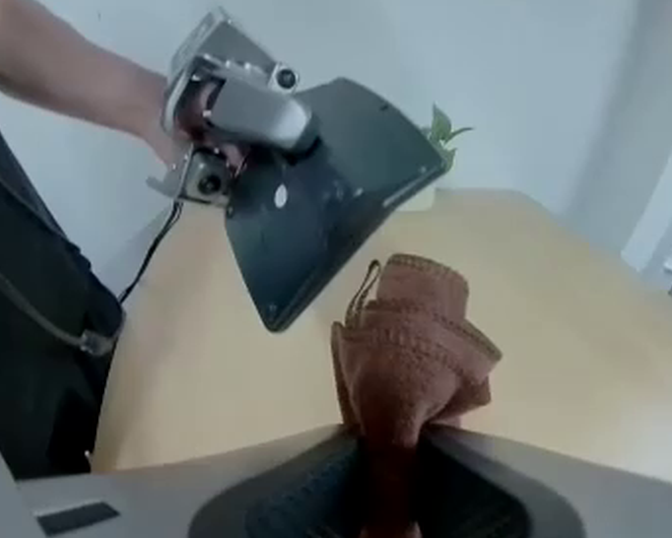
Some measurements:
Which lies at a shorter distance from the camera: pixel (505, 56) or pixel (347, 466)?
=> pixel (347, 466)
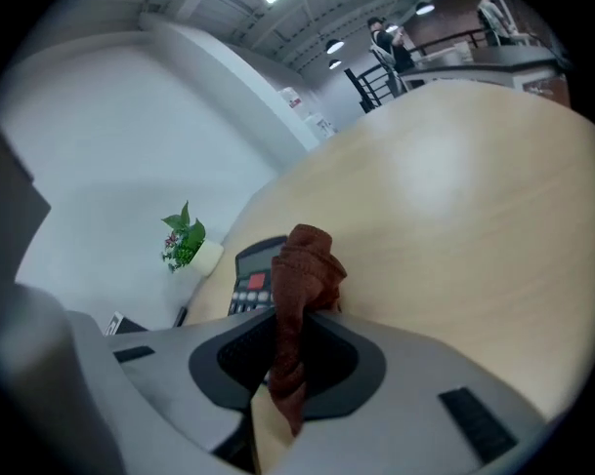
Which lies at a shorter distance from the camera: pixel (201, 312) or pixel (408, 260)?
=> pixel (408, 260)
